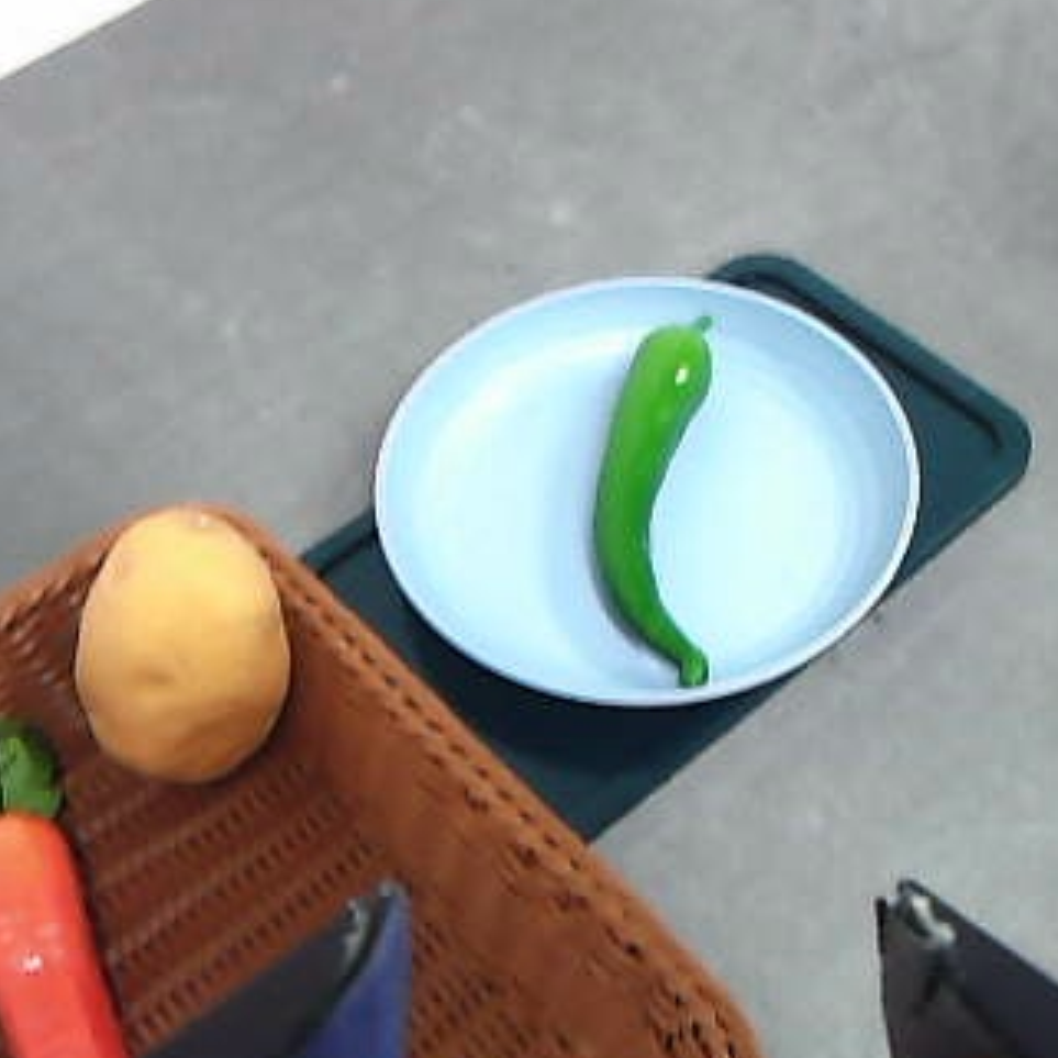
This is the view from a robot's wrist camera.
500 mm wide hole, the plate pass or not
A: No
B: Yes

B

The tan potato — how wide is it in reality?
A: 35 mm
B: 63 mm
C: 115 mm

B

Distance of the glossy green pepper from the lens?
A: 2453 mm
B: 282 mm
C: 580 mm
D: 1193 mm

C

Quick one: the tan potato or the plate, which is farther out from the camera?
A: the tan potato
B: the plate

B

